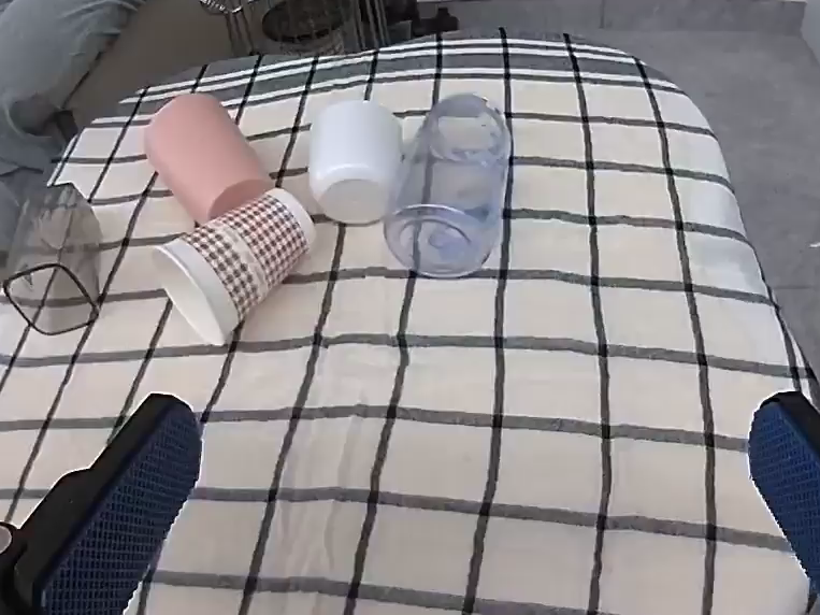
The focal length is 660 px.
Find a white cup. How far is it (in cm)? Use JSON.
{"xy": [355, 159], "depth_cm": 42.8}
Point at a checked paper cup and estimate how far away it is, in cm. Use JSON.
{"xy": [240, 261], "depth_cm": 38.1}
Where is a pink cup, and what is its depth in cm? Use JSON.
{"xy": [207, 154], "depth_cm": 44.2}
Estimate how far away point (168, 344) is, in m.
0.404
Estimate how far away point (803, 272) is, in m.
0.995
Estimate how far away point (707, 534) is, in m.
0.291
